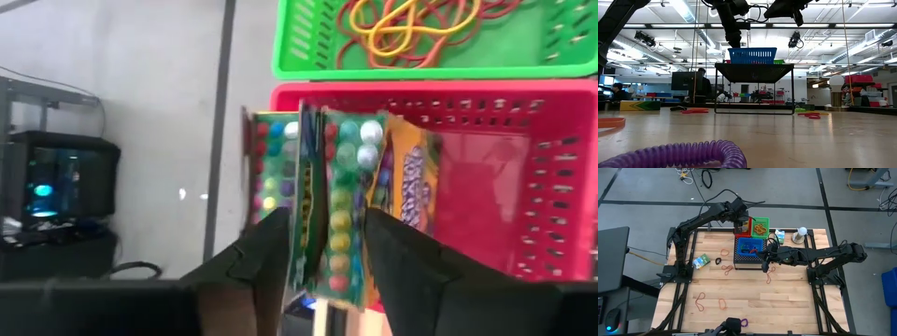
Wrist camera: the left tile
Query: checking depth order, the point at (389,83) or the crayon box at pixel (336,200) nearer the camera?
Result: crayon box at pixel (336,200)
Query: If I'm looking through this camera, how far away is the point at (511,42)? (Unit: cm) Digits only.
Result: 17.1
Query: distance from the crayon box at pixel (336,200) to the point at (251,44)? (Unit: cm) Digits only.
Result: 155.4
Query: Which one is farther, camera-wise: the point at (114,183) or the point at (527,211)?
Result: point at (114,183)
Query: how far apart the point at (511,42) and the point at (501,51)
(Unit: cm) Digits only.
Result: 0.6
